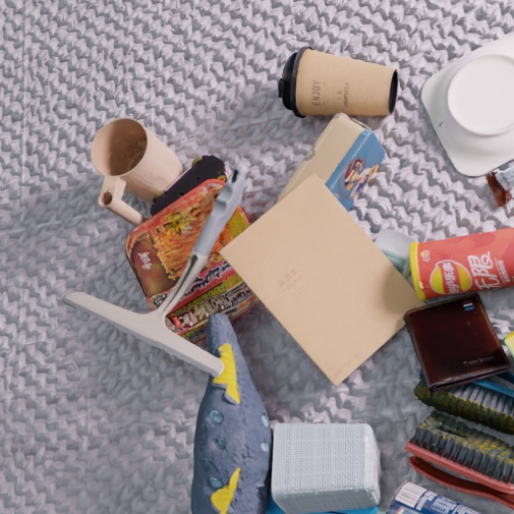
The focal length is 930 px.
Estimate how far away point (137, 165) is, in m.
1.200
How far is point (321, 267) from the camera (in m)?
1.104
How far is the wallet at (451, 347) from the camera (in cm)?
107.5
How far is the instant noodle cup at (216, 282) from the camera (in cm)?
119.1
